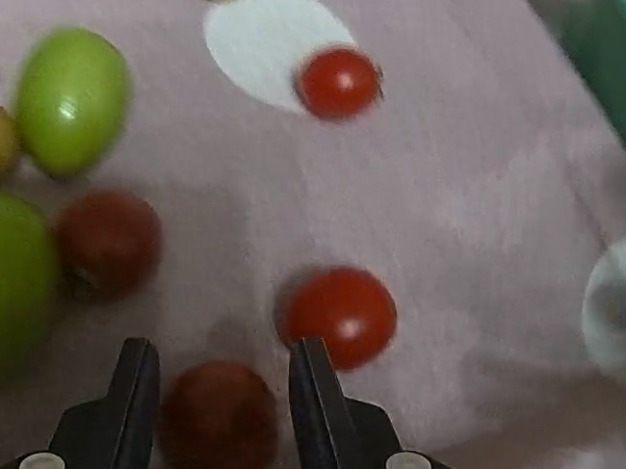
Keeping the dark red tomato near (107, 244) where it is, which way must the small red tomato near (334, 85) be moved to reach it, right or left?
=> Left
For a robot that picked up the bright red tomato near (339, 317), which way would it carry it to reach the dark red tomato near (107, 244), left or right in the frame?
=> Left
Considering the gripper fingers open to 20 mm, is the small red tomato near (334, 85) narrow enough to fit between them? True or false?
=> False
Within the camera frame, is the small red tomato near (334, 85) situated up or down from the dark red tomato near (107, 244)?
=> Up
In screen terms, is the small red tomato near (334, 85) up or down from the bright red tomato near (339, 317)?
=> Up
